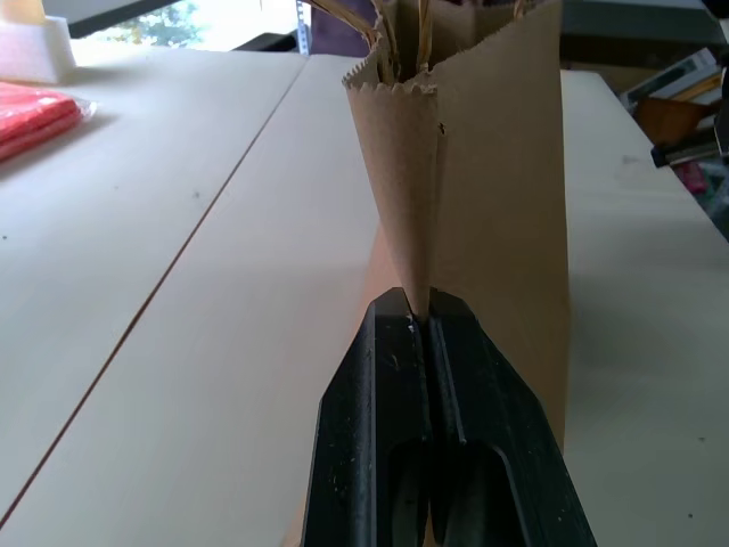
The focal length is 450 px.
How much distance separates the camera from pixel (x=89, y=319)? 0.261m
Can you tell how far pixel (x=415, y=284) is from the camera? 0.076m
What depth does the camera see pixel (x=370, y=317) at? 0.073m
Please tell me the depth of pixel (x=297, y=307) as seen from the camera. 0.275m
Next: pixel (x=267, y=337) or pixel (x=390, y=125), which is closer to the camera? Pixel (x=390, y=125)
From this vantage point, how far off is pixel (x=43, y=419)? 0.212m
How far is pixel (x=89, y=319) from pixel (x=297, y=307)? 0.122m
